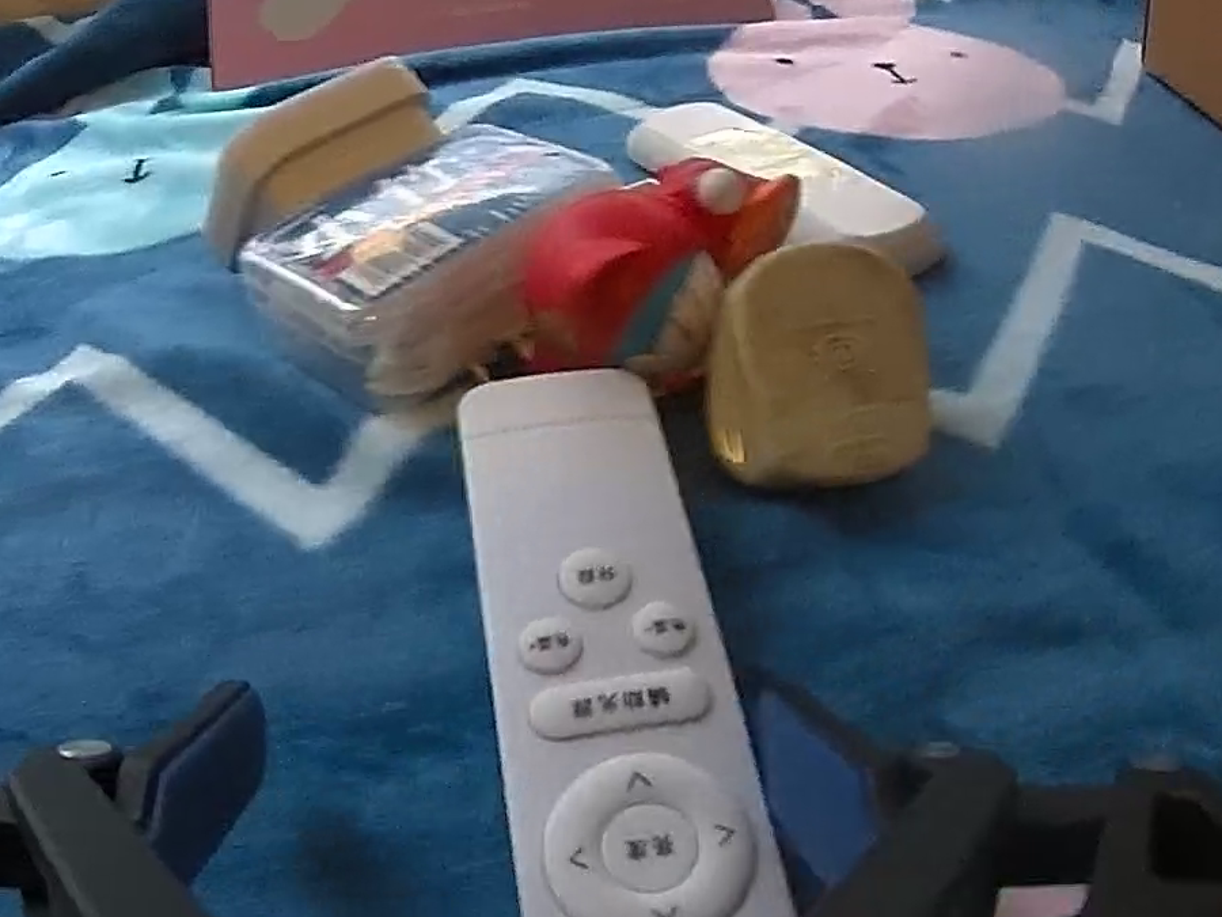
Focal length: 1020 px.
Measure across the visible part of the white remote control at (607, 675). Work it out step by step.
Real span ≈ 3.6 cm
Edge pixels: (493, 690), (727, 660)
Apparent span = √((727 - 493)² + (690 - 660)²) = 236 px
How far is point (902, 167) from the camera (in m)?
0.31
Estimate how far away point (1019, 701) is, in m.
0.16
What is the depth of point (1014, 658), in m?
0.17
